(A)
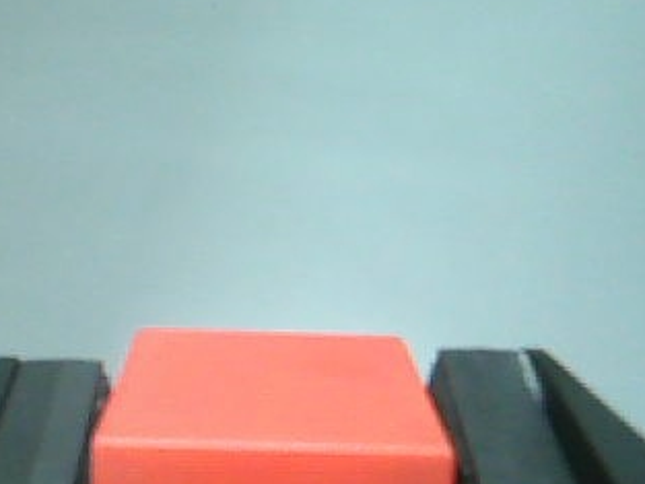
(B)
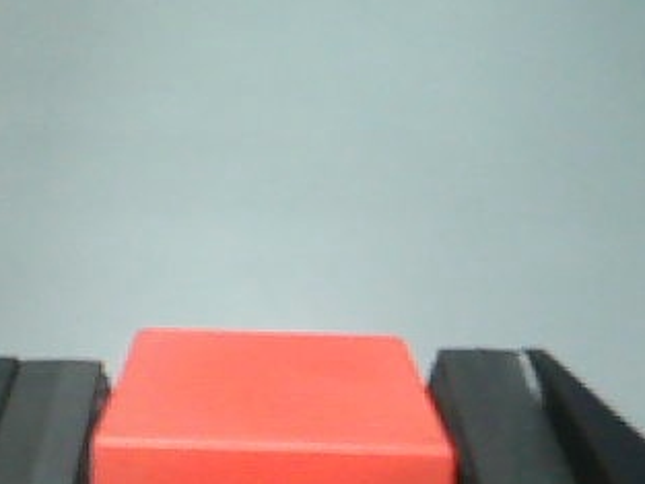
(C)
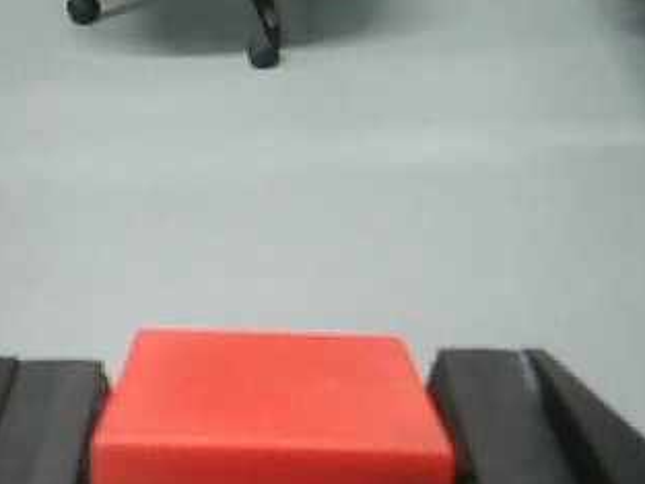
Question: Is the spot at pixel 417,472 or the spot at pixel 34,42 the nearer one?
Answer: The spot at pixel 417,472.

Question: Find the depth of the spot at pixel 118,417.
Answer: About 0.10 m.

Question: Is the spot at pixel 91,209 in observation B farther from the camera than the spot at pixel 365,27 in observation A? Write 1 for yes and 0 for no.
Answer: 0

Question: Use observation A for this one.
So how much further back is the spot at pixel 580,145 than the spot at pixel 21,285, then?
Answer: About 0.24 m.

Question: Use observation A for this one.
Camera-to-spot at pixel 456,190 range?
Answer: About 1.64 m.

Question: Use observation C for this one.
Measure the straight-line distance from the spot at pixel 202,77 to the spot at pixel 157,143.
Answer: About 0.19 m.

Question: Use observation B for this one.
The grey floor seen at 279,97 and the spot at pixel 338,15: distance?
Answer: About 0.28 m.

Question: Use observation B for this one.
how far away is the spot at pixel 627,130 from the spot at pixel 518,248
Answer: About 0.35 m.

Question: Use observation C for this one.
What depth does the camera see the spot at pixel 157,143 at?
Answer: About 1.62 m.

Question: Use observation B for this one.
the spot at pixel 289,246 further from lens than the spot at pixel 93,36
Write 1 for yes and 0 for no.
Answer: 0

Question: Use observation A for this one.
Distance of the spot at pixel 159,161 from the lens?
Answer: About 1.68 m.

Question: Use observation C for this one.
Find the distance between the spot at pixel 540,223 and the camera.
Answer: About 1.52 m.

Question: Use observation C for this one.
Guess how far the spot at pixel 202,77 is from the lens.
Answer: About 1.74 m.

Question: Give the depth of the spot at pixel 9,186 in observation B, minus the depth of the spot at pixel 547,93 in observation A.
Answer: -0.24 m.

